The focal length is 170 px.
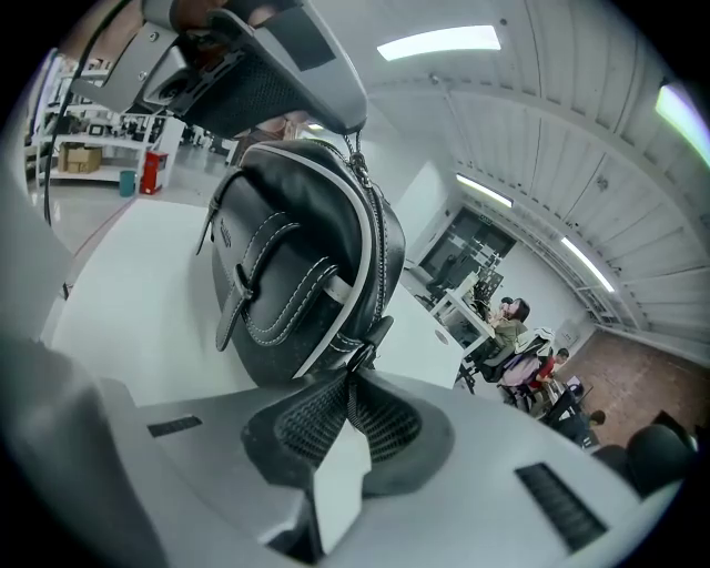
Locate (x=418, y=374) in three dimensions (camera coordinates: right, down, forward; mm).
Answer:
(123, 164, 286)

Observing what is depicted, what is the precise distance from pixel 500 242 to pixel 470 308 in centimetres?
378.4

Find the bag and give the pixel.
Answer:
(292,250)

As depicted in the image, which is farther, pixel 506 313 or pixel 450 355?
pixel 506 313

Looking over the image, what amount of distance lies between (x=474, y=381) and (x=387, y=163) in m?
4.11

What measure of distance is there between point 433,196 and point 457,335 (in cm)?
303.4

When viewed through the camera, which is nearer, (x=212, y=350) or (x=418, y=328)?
(x=212, y=350)

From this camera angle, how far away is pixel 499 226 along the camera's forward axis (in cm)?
336.4

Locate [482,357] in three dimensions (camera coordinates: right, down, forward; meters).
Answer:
(1.320, 0.716, 1.407)

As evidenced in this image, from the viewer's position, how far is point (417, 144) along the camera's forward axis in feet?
8.36

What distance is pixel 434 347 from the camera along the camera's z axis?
0.40 meters

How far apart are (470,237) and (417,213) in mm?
1986

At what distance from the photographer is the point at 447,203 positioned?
12.097 feet

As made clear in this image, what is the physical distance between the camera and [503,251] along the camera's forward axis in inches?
135.88

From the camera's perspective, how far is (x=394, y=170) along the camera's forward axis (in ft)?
9.53

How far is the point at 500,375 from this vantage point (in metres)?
1.27

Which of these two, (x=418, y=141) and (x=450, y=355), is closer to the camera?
(x=450, y=355)

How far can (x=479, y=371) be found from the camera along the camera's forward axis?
1.50 metres
